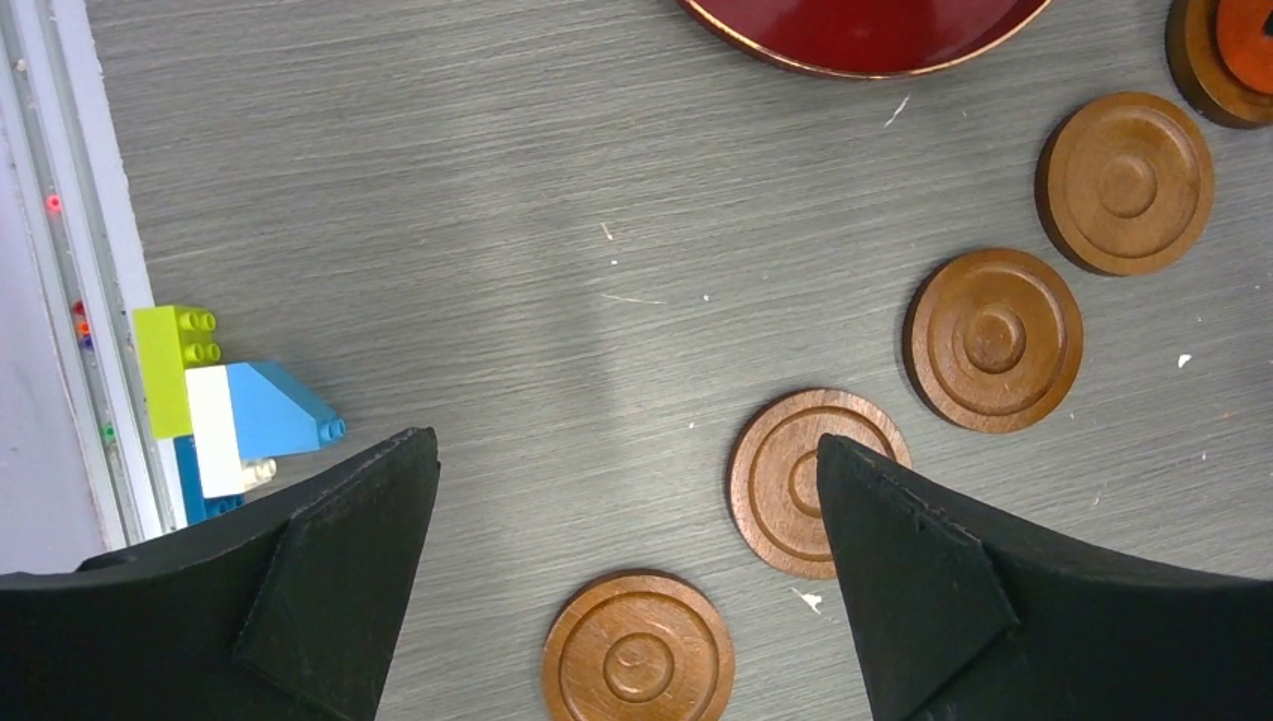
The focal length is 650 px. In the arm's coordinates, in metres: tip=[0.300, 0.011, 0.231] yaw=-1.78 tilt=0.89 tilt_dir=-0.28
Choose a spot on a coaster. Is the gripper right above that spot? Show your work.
Coaster: pixel (993, 346)
Where the gripper would land: (594, 403)
Offset right in the image ≈ 0.236 m
Offset up in the image ≈ 0.034 m
Image right, in the arm's axes = (cos(yaw), sin(yaw)) = (cos(-1.78), sin(-1.78)) = (-0.208, -0.978)
Image up, in the arm's axes = (-sin(yaw), cos(yaw)) = (0.978, -0.208)
Move = offset right × image right + offset up × image up = 0.236 × (-0.208, -0.978) + 0.034 × (0.978, -0.208) = (-0.016, -0.238) m
Target = tip + move = (0.300, 0.011) + (-0.016, -0.238) = (0.284, -0.227) m
Distance to move = √((-0.016)² + (-0.238)²) = 0.239 m
Lined up (within 0.02 m)? 0.239 ≥ 0.02, so no
